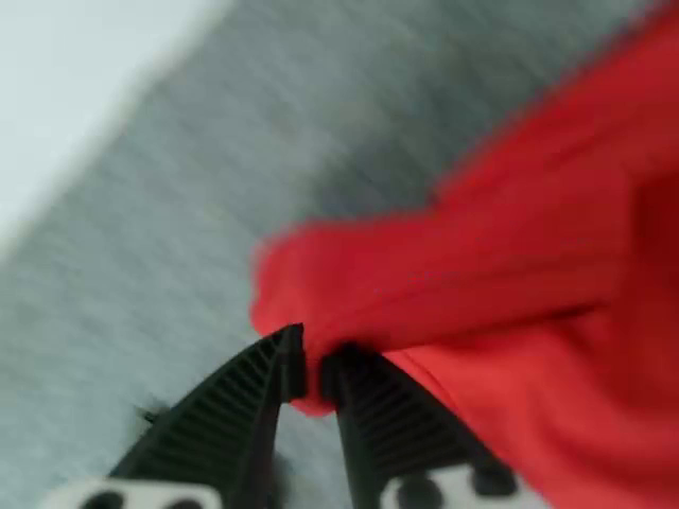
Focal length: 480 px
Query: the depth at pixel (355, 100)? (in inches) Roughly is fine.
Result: 10in.
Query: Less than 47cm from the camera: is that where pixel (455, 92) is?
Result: Yes.
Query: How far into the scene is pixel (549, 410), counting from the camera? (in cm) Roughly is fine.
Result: 20cm.
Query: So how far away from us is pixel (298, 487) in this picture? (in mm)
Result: 262mm.
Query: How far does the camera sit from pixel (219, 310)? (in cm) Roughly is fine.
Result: 28cm.
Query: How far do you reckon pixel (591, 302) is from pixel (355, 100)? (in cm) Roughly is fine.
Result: 15cm.
